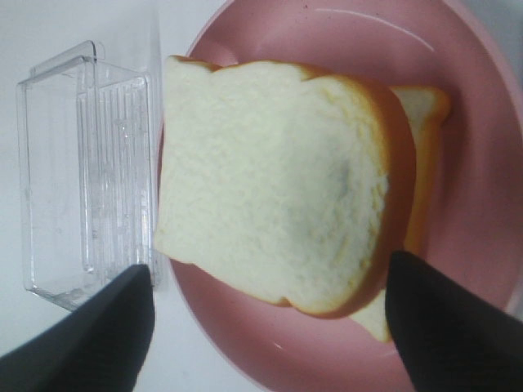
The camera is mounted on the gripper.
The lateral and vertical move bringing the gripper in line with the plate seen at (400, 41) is 0.060 meters right and 0.066 meters up.
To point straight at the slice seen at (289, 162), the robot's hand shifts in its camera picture up.
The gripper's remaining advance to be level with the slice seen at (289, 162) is 0.047 meters.
